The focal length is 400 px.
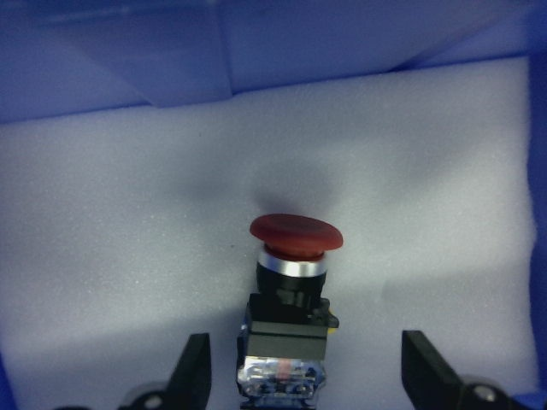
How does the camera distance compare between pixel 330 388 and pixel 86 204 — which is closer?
pixel 86 204

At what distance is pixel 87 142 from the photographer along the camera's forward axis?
0.17m

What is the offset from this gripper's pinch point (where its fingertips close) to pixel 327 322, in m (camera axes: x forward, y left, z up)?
(0.002, -0.010, 0.010)

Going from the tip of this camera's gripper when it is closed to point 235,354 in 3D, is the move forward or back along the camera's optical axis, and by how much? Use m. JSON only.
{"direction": "forward", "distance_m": 0.031}

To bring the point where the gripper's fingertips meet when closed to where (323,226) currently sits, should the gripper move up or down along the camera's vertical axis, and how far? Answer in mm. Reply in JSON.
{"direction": "up", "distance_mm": 49}

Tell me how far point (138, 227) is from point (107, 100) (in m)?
0.06

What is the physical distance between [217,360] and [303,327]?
5.7 cm

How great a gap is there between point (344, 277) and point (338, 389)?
0.06m

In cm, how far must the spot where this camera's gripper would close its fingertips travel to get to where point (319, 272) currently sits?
3.2

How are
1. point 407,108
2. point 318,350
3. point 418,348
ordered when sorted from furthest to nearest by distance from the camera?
point 407,108 > point 318,350 > point 418,348

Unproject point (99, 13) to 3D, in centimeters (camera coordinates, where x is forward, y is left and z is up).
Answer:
(7.1, 3.1, 3.4)

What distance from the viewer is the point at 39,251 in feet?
0.58

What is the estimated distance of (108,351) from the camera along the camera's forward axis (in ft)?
0.61

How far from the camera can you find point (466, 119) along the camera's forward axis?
0.608ft

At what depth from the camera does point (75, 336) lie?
0.598 feet

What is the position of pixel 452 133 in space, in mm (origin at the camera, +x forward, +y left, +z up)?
(186, -83, 33)

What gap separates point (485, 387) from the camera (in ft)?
0.34

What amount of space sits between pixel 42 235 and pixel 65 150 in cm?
3.9

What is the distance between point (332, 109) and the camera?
179mm

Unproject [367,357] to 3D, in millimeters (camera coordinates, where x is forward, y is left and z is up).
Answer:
(198, -46, -76)

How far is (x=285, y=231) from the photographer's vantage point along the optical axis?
15.3cm

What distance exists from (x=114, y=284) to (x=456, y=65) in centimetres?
18.5

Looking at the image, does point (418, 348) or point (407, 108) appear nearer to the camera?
point (418, 348)

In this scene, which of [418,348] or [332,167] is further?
[332,167]

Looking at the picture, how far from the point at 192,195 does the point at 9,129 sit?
0.08 meters

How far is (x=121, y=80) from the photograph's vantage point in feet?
0.39

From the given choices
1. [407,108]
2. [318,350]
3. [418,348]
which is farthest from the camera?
[407,108]
